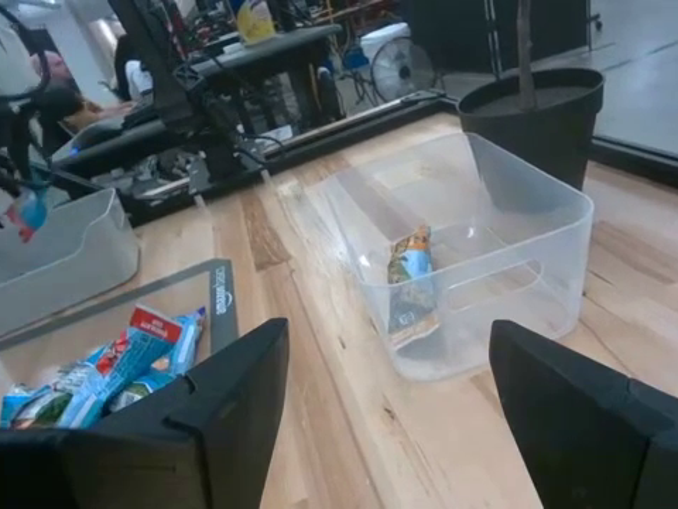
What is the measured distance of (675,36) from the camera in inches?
153.47

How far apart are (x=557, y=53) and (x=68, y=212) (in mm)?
4899

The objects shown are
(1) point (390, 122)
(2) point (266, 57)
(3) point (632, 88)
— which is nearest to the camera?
(1) point (390, 122)

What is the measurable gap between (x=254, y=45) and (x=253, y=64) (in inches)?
3.79

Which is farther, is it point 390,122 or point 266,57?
point 266,57

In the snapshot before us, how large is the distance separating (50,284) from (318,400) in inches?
14.66

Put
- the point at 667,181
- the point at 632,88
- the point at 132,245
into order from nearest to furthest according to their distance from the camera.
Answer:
1. the point at 667,181
2. the point at 132,245
3. the point at 632,88

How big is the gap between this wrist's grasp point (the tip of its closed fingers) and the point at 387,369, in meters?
0.204

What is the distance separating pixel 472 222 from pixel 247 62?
0.953 m

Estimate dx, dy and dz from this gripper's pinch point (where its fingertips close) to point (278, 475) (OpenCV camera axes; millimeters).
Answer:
(-46, 106, 149)

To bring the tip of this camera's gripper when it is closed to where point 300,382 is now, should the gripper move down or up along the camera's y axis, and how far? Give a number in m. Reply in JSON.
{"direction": "down", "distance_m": 0.070}

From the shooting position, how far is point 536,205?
0.322m

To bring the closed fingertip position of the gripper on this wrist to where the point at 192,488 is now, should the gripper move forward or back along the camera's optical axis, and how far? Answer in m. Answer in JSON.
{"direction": "back", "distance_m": 0.053}

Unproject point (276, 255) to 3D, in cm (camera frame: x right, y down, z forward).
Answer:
(-6.7, 0.1, 49.1)

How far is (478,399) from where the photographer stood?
0.861 feet

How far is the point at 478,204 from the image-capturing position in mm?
449

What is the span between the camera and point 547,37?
4.285 metres

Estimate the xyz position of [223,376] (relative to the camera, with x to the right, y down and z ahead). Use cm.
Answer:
(-1.8, 2.0, 7.3)

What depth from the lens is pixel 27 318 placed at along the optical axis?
0.513 meters

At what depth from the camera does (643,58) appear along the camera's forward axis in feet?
12.157

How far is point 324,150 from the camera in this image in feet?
2.451

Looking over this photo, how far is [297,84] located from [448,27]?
2.987 m

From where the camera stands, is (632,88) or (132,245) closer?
(132,245)

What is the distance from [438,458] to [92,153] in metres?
0.989

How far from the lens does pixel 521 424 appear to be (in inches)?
3.54

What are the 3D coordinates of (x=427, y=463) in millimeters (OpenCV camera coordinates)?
(47, 110, 238)
